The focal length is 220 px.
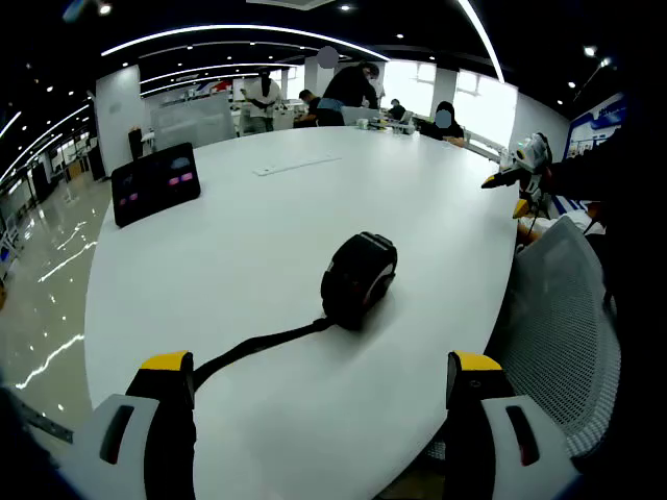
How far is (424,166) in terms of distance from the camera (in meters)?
0.747

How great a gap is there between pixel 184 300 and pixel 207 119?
1094 mm

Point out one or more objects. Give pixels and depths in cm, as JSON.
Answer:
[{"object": "tape measure", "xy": [359, 278], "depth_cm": 18.5}]

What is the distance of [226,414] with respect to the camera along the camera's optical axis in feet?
0.462

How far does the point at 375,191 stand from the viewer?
0.501 meters

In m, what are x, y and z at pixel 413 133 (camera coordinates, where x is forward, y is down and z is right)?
(1.470, -0.945, 0.666)

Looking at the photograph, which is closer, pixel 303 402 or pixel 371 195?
pixel 303 402

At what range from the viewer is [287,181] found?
51.0cm

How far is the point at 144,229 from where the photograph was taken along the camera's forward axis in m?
0.333

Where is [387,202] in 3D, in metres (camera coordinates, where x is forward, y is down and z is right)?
(0.459, -0.110, 0.126)

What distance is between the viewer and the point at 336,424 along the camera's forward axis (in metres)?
0.147

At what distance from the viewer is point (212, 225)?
35.3 centimetres

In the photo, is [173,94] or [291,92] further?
[291,92]

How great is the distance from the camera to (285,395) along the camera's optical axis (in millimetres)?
165

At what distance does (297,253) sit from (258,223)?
106 millimetres

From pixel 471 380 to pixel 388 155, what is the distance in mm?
863

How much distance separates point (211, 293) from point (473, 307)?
34.7cm

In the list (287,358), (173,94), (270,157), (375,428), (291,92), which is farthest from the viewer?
(291,92)
